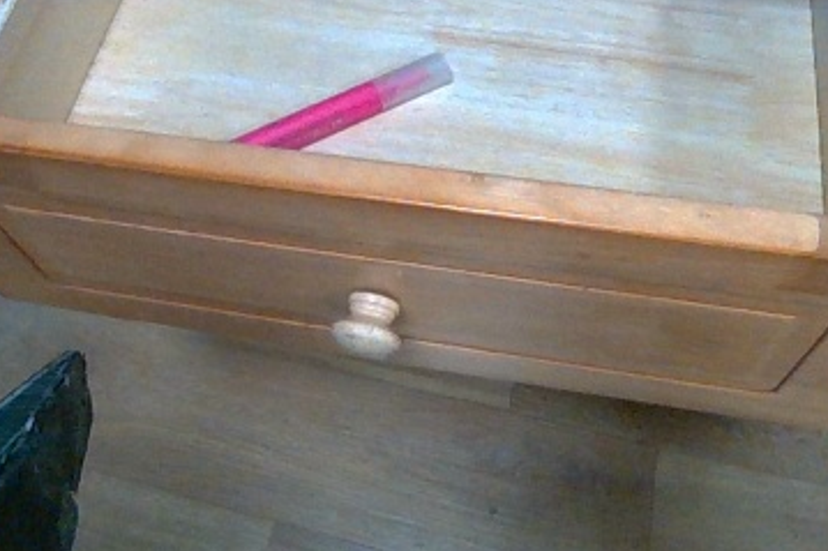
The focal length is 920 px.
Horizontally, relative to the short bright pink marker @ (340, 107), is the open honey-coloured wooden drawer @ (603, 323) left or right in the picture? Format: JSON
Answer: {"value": "right"}
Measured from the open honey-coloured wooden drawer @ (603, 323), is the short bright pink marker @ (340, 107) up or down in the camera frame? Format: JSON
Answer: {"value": "up"}
